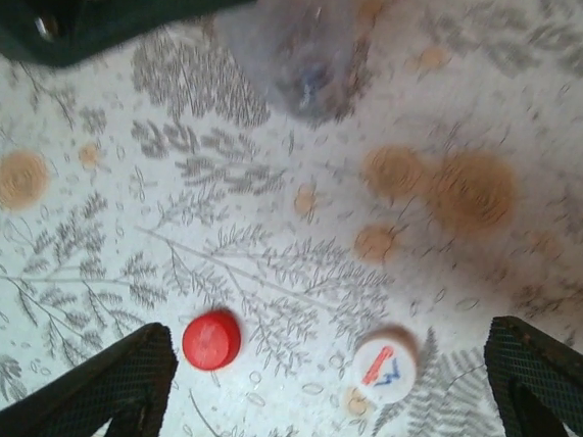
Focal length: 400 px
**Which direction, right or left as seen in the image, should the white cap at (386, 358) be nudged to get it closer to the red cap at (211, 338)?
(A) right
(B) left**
B

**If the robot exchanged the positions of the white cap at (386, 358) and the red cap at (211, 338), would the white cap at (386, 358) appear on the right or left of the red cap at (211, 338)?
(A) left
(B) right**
A

